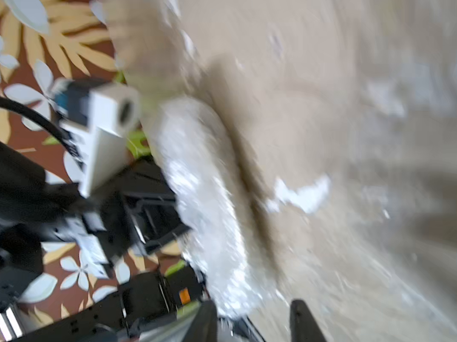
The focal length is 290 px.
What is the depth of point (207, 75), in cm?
19.2
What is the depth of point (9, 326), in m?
0.648
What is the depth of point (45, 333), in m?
0.420
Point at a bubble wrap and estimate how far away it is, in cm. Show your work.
Location: (222, 247)
Edges: (173, 99), (245, 314)
Size in the image = √((245 − 173)² + (314 − 99)²) = 227 px
True size ≈ 14.9 cm
Distance from the camera = focal length × true size / size in the image = 290 × 14.9 / 227 = 19.0 cm
